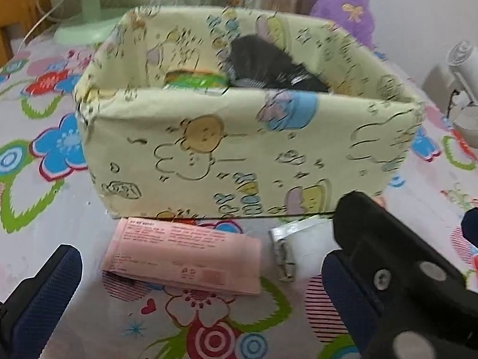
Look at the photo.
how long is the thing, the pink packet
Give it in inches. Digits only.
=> 3.7
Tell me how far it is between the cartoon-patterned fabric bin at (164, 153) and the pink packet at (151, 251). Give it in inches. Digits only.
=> 2.4
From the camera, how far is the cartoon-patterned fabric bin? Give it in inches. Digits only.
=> 5.5
